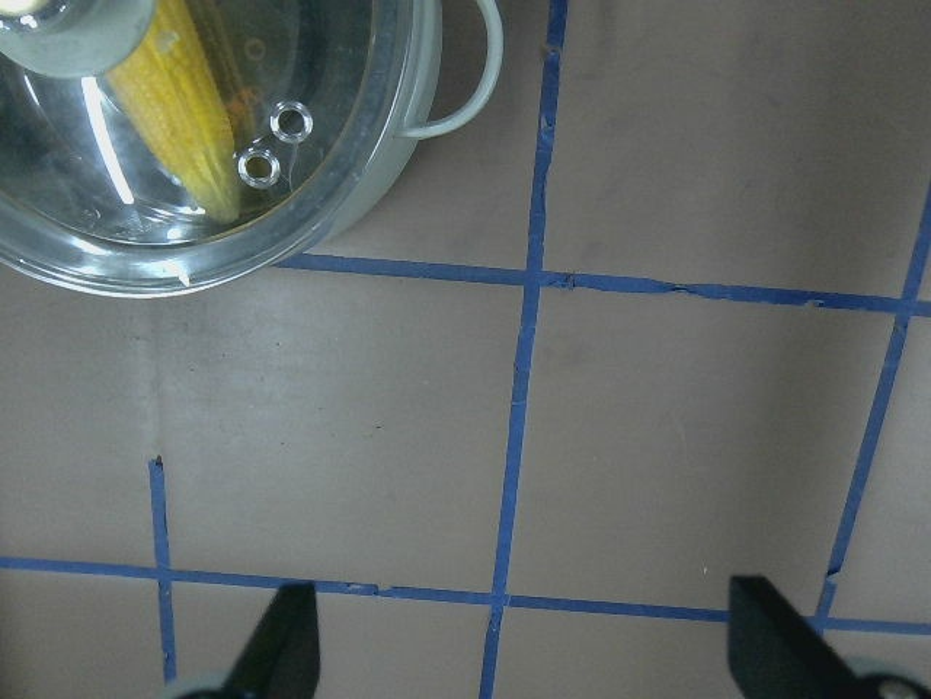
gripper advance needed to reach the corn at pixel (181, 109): 6.8 inches
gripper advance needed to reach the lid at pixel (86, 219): 6.2 inches
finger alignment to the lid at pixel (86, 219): Left: 7.3 inches; up: 3.9 inches
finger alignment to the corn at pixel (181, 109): Left: 5.8 inches; up: 6.0 inches
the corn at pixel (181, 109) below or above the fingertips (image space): Above
